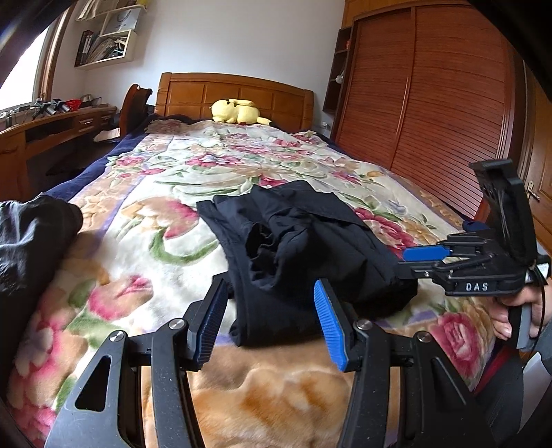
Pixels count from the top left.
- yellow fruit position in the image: Yellow fruit not visible
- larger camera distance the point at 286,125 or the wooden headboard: The point at 286,125
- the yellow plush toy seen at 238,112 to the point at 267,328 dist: 154.9 centimetres
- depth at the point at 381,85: 103.3 centimetres
